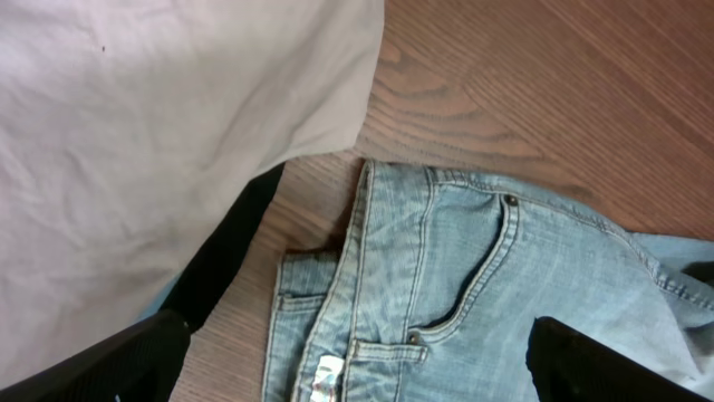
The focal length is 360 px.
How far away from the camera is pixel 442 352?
0.258 meters

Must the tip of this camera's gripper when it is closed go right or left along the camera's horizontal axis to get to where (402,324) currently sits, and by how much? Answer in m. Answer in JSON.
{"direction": "right", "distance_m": 0.030}

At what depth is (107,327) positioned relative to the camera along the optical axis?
7.25 inches

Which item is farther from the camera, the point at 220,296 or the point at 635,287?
the point at 635,287

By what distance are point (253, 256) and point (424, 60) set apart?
17.4cm

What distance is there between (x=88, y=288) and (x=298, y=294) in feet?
0.359

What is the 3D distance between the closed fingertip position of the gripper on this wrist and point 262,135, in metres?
0.130

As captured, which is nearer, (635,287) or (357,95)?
(357,95)

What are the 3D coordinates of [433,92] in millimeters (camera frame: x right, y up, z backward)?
(52, 76, -250)

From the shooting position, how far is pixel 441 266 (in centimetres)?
24.6

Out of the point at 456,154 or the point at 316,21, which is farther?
the point at 456,154

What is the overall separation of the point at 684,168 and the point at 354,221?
0.290m

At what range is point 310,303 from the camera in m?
0.224

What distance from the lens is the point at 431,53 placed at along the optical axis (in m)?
0.247

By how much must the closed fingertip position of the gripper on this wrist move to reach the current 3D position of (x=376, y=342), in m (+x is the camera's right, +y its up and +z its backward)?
(0.013, -0.059, -0.143)

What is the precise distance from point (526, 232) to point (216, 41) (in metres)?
0.222

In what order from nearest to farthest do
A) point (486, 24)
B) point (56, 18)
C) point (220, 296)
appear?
point (56, 18) < point (220, 296) < point (486, 24)

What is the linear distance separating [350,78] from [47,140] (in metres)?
0.155

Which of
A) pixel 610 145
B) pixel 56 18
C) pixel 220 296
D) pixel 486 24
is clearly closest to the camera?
pixel 56 18

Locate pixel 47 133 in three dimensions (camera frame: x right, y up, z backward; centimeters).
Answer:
(-14.4, 3.2, -16.6)

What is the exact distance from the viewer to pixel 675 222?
30.7 centimetres

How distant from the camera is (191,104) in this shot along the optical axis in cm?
18.5

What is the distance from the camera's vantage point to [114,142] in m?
0.176

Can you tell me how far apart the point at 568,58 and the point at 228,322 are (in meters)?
0.308

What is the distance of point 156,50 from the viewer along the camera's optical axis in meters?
0.177

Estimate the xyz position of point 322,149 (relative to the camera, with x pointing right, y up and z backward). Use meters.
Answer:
(-0.021, 0.032, -0.218)

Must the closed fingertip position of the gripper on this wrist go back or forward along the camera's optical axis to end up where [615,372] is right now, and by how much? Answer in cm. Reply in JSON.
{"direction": "back", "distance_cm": 2.9}
